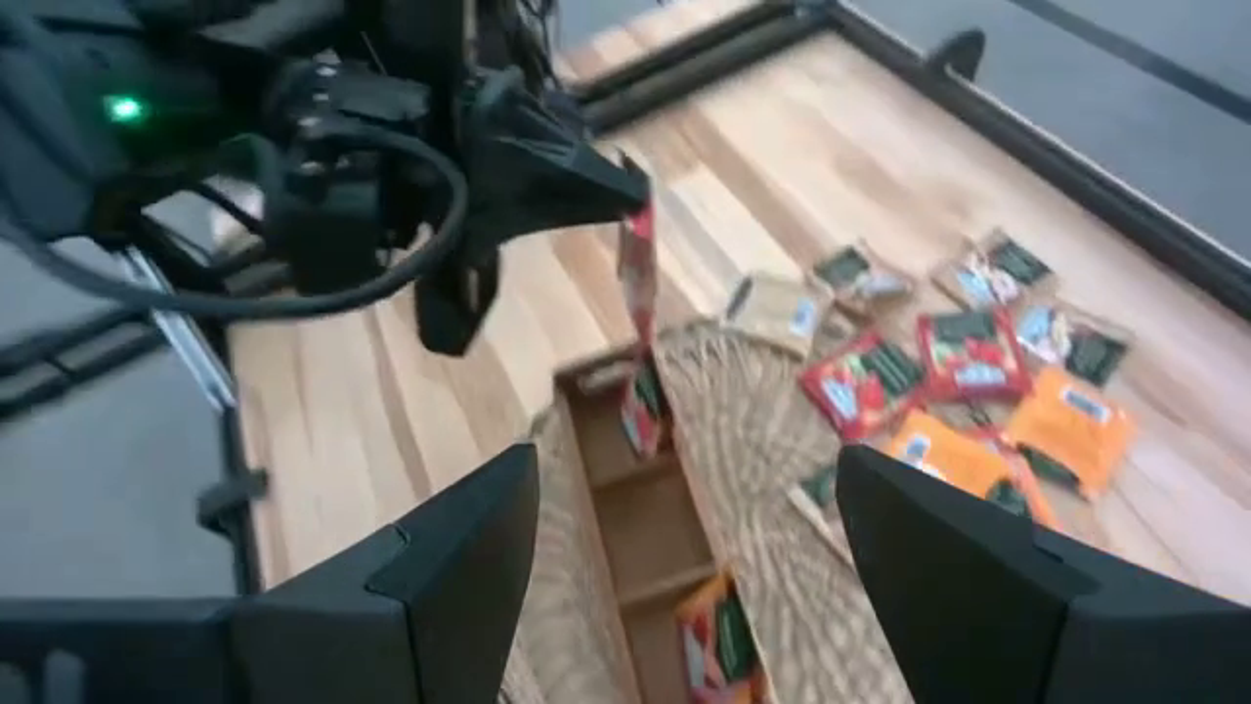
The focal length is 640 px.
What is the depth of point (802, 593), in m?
0.40
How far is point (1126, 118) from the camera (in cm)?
165.3
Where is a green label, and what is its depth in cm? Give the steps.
Pixel: (1009, 257)
Edges: (994, 247), (1041, 279)
Size in pixels = sqrt((1041 - 994)^2 + (279 - 247)^2) = 57 px
True size: about 4.3 cm
Distance from the camera = focal length * true size / size in pixels = 640 * 4.3 / 57 = 48.3 cm
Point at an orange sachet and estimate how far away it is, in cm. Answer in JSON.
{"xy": [1070, 427], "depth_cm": 42.2}
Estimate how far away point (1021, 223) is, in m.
0.53
